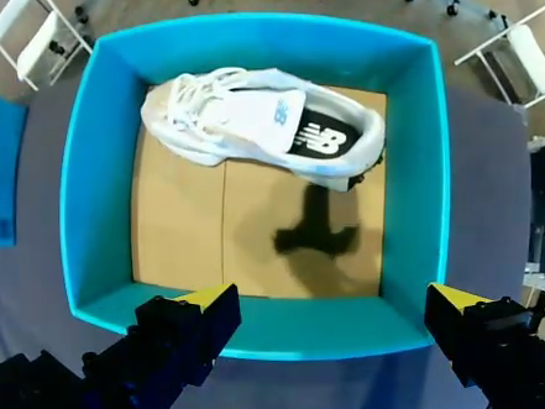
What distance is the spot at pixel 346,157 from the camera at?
The spot at pixel 346,157 has a depth from the camera of 22.1cm.
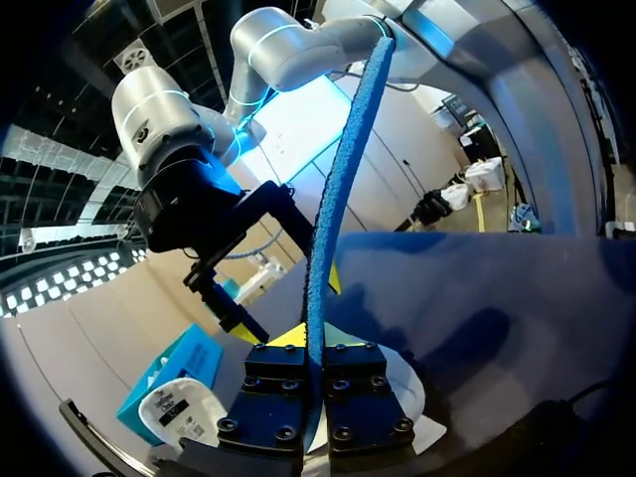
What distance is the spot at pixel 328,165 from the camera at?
The spot at pixel 328,165 has a depth from the camera of 200.2cm.
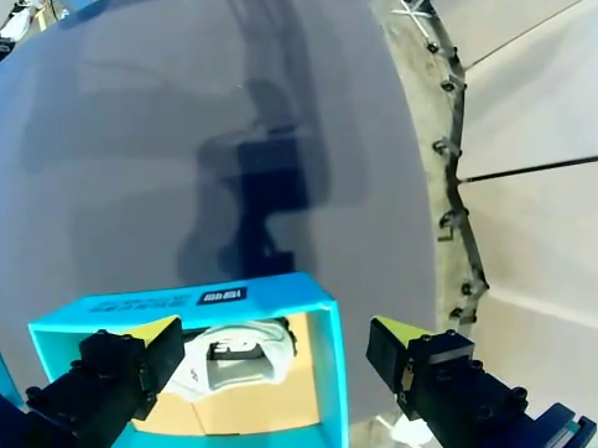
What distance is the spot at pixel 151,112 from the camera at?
The spot at pixel 151,112 has a depth from the camera of 32.7cm.
